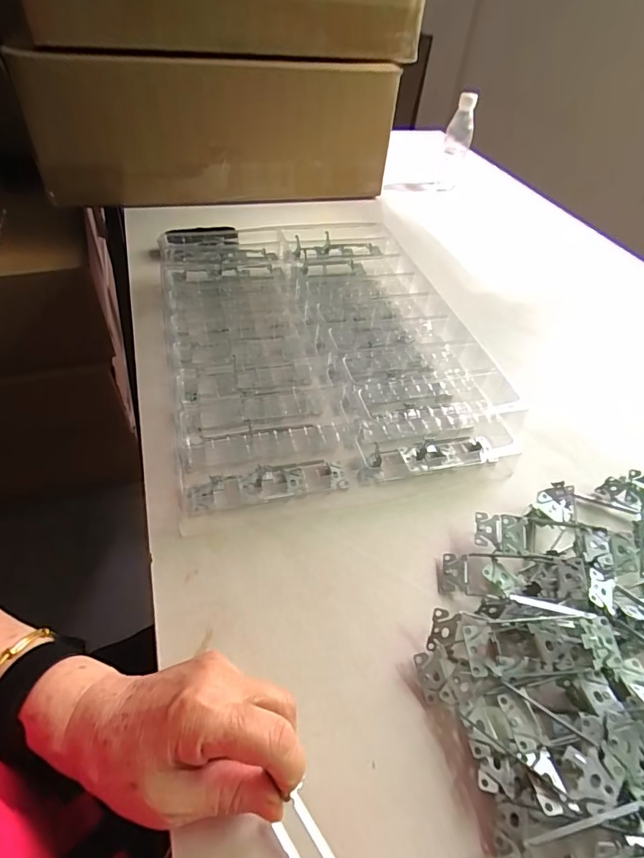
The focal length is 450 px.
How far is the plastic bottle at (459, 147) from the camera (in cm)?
94.5
